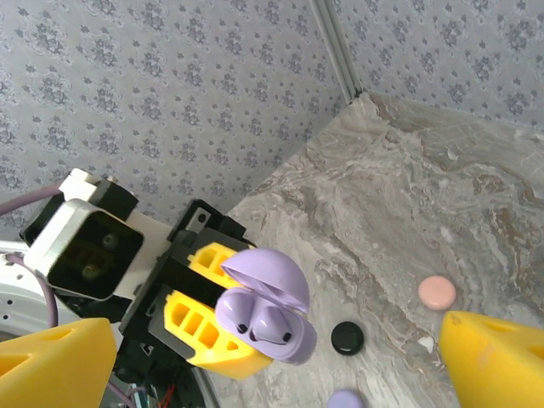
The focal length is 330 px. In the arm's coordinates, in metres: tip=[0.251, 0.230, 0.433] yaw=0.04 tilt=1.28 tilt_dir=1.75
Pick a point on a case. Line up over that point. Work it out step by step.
Case: at (281, 340)
Going straight down, the gripper lands: below the picture
Gap right in the picture ≈ -0.016 m
Gap up in the picture ≈ 0.016 m
Picture right, in the arm's axes = (cos(yaw), sin(yaw)) = (cos(0.04), sin(0.04)) = (0.999, 0.040)
Picture up, in the arm's axes = (-sin(yaw), cos(yaw)) = (-0.040, 0.999)
Move = gap right * picture right + gap up * picture up = -0.016 * (0.999, 0.040) + 0.016 * (-0.040, 0.999) = (-0.017, 0.015) m
Goal = tip + move = (0.251, 0.230) + (-0.017, 0.015) = (0.234, 0.245) m
Length of the move = sqrt((-0.017)^2 + 0.015^2) = 0.023 m
Lined up before the move (within 0.02 m)? 0.023 >= 0.02, so no
